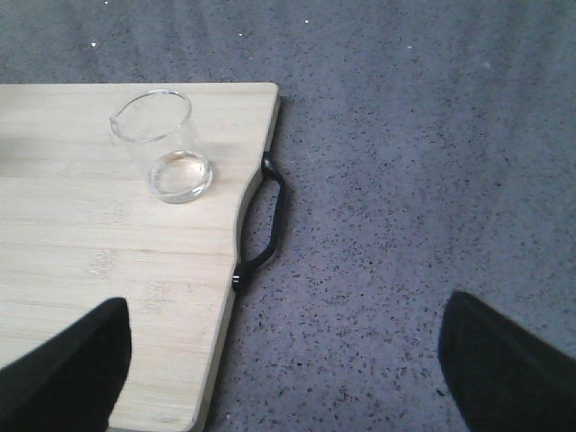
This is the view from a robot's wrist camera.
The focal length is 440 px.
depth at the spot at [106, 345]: 9.7 centimeters
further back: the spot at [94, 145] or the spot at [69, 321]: the spot at [94, 145]
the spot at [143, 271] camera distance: 27.0 centimeters
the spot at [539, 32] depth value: 41.6 centimeters
